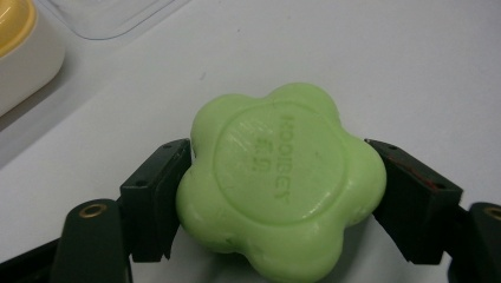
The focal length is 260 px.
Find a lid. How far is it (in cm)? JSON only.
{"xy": [14, 32], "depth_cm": 9.9}
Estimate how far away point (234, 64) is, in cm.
13.3
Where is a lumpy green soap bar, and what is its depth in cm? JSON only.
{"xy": [284, 179], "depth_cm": 6.0}
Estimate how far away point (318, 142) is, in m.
0.063
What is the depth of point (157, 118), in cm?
12.0
